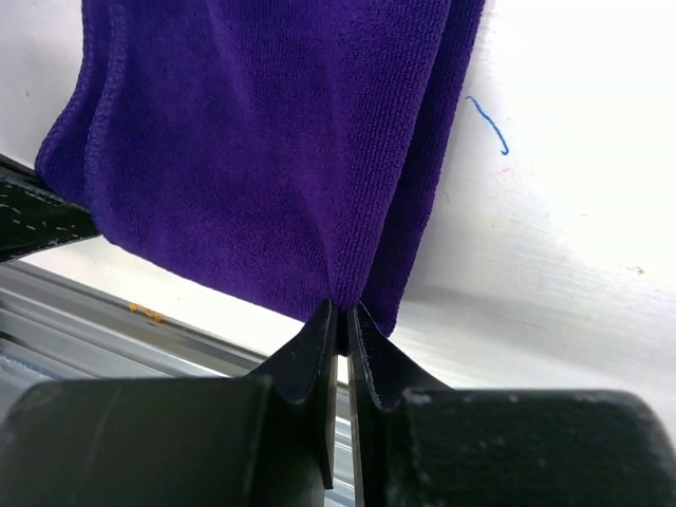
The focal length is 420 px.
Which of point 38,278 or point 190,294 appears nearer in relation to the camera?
point 190,294

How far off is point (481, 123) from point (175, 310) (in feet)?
0.606

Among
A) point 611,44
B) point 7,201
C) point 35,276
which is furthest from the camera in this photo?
point 35,276

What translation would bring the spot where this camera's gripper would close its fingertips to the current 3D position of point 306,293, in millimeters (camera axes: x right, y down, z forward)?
(-14, -5, 12)

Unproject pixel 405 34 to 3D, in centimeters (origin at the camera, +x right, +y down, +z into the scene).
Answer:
(1.8, -6.8, 12.4)

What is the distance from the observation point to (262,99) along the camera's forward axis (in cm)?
15.6

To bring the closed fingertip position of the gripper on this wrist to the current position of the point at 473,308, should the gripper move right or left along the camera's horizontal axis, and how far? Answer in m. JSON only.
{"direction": "right", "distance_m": 0.054}

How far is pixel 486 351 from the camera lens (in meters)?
0.177

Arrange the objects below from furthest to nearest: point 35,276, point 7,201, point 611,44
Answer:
point 35,276
point 7,201
point 611,44

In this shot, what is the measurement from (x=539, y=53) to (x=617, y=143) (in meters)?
0.038

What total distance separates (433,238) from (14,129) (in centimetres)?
22.6

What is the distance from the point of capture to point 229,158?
0.168 m

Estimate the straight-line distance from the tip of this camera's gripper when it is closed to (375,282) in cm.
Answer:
1.7

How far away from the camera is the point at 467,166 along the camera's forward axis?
14.9 cm

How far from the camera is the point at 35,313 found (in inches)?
11.00

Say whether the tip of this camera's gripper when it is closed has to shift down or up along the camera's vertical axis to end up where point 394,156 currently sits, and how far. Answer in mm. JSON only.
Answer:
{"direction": "up", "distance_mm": 51}

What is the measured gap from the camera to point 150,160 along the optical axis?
17.4 cm

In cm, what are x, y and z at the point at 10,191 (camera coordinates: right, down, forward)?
(-13.0, -2.6, 15.8)

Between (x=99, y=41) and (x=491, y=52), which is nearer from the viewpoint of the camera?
(x=491, y=52)

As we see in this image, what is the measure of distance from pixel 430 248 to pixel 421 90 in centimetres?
6.2

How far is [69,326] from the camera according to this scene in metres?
0.272

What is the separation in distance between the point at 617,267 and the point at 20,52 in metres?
0.276

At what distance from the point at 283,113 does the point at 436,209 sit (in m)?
0.068

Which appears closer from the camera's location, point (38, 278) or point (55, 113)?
point (55, 113)

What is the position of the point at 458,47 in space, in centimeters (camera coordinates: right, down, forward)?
(3.5, -6.7, 13.0)

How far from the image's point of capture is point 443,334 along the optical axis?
0.181m

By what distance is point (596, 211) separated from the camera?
141mm
